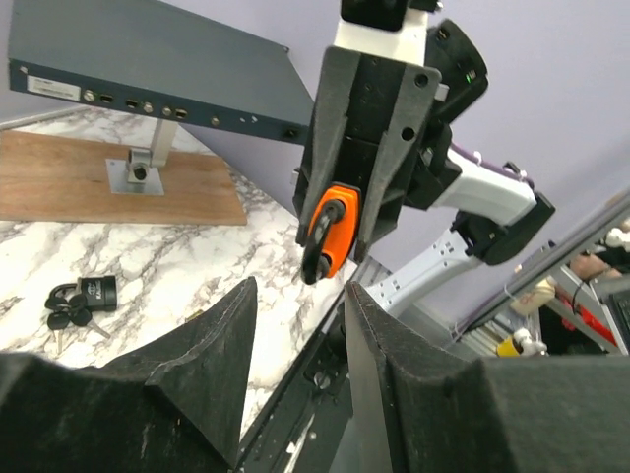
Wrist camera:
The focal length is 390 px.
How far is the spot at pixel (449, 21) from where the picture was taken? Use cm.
around 28.7 cm
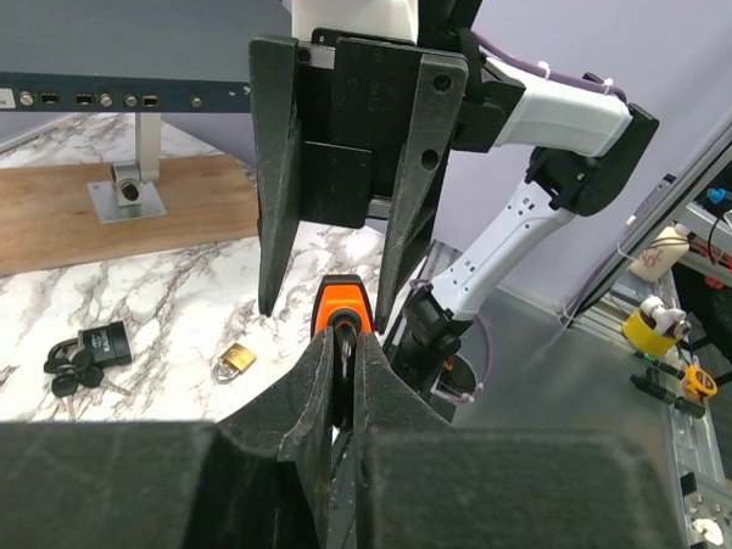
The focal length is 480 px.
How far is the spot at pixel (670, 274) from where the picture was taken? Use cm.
around 118.3 cm
